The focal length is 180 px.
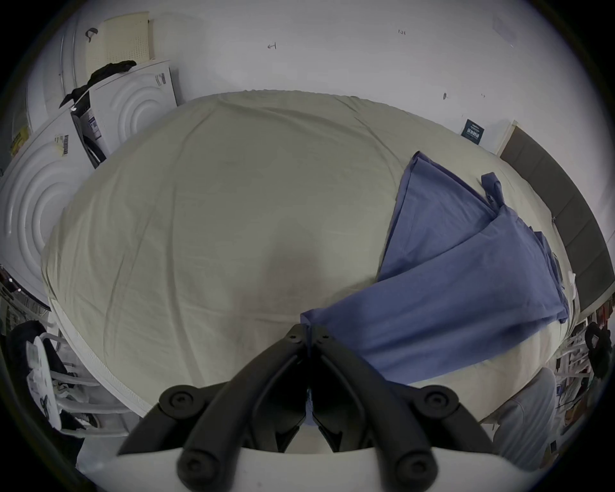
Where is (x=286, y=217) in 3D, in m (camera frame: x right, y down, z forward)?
(-0.023, -0.033, 0.197)

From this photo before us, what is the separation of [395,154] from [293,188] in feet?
0.771

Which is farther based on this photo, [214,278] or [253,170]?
[253,170]

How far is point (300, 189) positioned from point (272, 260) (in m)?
0.105

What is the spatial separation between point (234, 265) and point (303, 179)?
0.145 m

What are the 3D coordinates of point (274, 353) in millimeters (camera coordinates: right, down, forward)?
(-15, 49, 73)

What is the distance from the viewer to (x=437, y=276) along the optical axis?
158mm

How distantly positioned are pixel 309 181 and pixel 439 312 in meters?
0.218

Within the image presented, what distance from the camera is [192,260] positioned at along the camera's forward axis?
162mm

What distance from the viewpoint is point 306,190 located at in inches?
8.77

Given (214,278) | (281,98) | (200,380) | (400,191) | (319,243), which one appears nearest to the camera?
(200,380)

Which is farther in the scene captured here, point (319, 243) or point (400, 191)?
point (400, 191)

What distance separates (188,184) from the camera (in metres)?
0.224

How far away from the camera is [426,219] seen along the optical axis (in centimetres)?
20.6

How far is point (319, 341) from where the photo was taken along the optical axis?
0.272ft

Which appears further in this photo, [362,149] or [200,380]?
[362,149]

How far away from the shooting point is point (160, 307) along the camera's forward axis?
132mm

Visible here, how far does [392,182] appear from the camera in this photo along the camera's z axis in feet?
0.822

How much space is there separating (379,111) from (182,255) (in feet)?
2.485

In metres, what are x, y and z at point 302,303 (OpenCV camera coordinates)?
(-0.005, 0.048, 0.149)

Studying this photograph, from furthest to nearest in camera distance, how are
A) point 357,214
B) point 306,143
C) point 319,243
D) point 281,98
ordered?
point 281,98
point 306,143
point 357,214
point 319,243

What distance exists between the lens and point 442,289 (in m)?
0.151

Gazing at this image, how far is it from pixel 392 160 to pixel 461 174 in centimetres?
22.3
